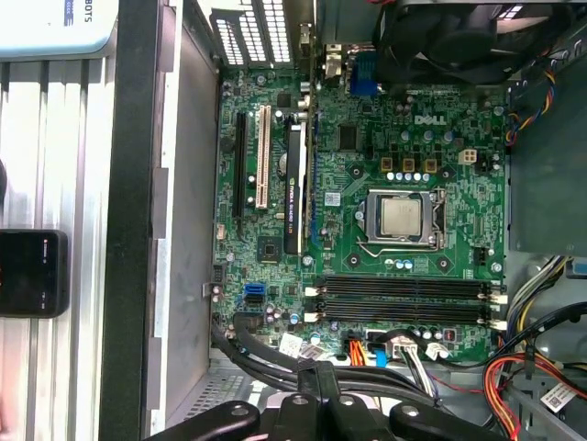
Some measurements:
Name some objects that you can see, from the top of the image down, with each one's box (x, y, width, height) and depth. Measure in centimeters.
1. black cooling fan: [374, 3, 202, 82]; 20.9 cm
2. green motherboard: [213, 70, 292, 291]; 30.6 cm
3. silver CPU processor: [356, 188, 90, 61]; 30.2 cm
4. black smartphone: [0, 230, 70, 88]; 32.6 cm

